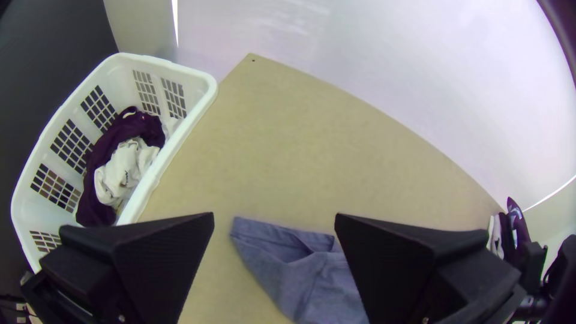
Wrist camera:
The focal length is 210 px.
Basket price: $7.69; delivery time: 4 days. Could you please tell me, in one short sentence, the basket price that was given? The basket price given is $7.69.
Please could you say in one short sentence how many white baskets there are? There is one white basket.
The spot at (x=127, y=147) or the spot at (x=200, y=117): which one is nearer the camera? the spot at (x=200, y=117)
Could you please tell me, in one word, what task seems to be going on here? Laundry
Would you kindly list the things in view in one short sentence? I can see a white basket holding dark purple and white fabric, a blue-grey cloth on a beige table, more fabric at the right edge, and black gripper parts.
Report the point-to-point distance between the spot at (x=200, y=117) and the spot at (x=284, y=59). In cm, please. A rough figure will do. 36 centimetres
